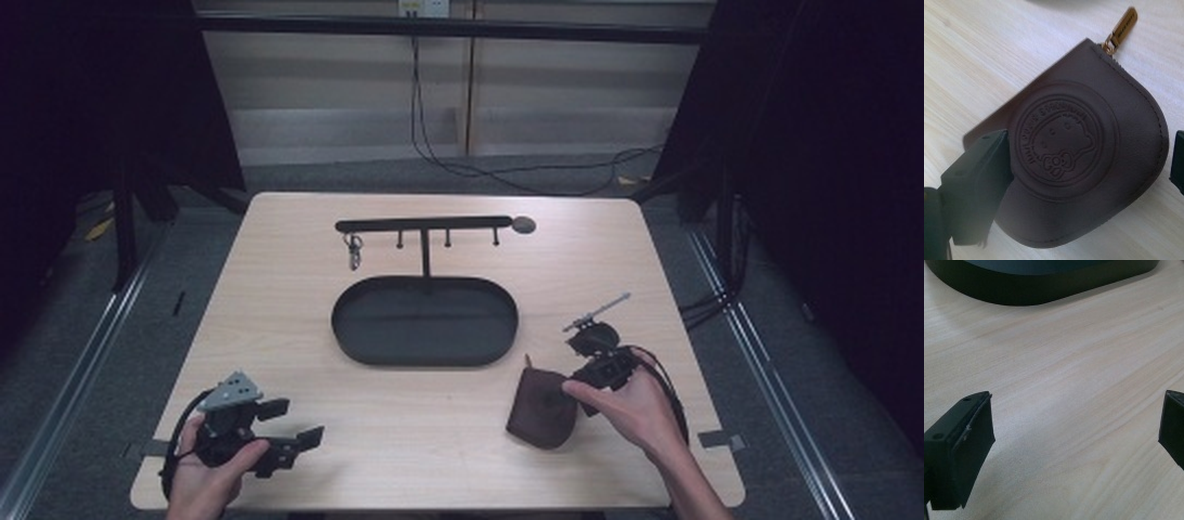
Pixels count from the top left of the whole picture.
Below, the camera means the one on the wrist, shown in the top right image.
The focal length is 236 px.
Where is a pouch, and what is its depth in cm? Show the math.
Position in the image: (1079, 146)
Endpoints: (1020, 92), (1116, 212)
Apparent size = √((1116 − 1020)² + (212 − 92)²) = 154 px
Physical size ≈ 8.3 cm
Depth = focal length × physical size ÷ apparent size = 236 × 8.3 ÷ 154 = 12.7 cm
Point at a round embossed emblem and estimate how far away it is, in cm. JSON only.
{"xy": [1060, 141], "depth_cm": 12.6}
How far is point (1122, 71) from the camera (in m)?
0.12
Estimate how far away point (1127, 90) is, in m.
0.12
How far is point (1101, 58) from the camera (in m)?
0.12
